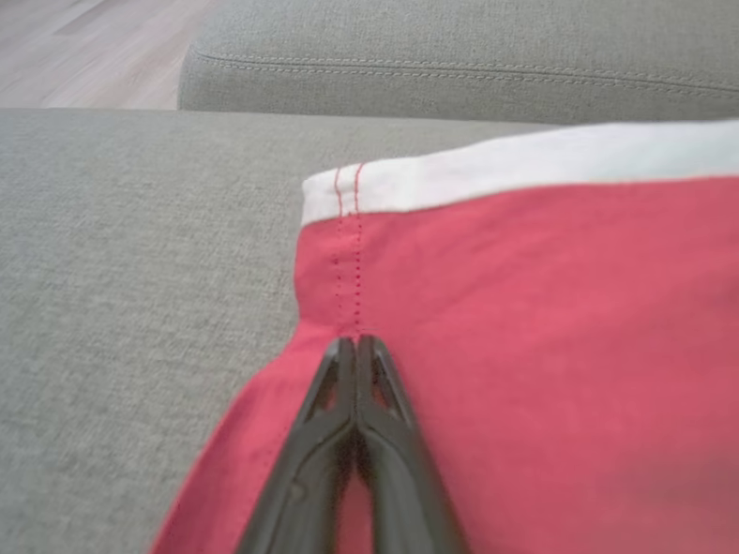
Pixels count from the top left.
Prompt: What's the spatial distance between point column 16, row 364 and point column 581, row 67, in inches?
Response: About 14.1 inches.

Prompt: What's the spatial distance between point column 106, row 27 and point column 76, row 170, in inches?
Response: About 60.9 inches.

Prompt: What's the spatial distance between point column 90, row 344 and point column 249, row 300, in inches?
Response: About 1.7 inches.

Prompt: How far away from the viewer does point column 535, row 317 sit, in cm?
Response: 11.2 centimetres from the camera.

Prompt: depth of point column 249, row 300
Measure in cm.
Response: It's about 12.7 centimetres away.

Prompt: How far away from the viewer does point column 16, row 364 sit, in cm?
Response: Roughly 11.3 centimetres from the viewpoint.

